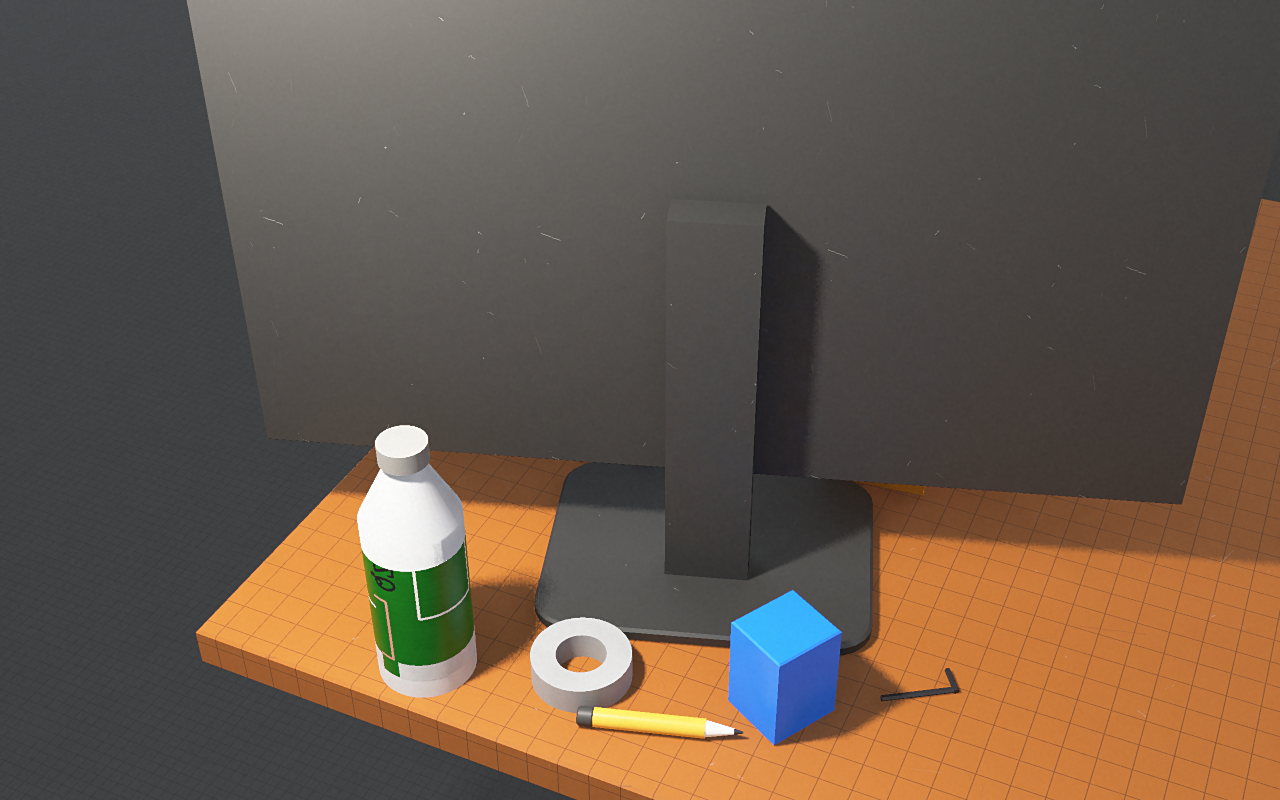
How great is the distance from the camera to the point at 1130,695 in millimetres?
979

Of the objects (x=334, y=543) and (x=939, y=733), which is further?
(x=334, y=543)

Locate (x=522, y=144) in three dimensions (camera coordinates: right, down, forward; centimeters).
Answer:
(-6.7, -14.6, 90.6)

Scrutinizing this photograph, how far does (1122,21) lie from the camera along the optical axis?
821mm

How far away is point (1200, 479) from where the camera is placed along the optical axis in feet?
3.76

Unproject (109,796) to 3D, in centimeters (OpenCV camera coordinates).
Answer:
(-60.5, 45.2, 180.9)

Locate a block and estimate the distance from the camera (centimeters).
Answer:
[783, 666], 91.0 centimeters

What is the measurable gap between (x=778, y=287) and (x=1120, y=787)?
353 mm

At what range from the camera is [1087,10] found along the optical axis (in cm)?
82.0

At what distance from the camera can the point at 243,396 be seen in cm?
242.5

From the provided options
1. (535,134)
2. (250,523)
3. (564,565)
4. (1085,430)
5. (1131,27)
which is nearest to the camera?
(1131,27)

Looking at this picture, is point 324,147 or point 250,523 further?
point 250,523

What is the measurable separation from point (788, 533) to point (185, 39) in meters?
2.79

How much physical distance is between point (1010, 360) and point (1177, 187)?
0.470 feet

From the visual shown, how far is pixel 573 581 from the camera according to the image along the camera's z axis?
1.05 meters

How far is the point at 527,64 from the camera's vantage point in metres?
0.88

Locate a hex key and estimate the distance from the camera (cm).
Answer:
(925, 692), 97.7 cm

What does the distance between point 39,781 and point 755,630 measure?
1.21 meters

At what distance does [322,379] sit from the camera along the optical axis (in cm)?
102.6
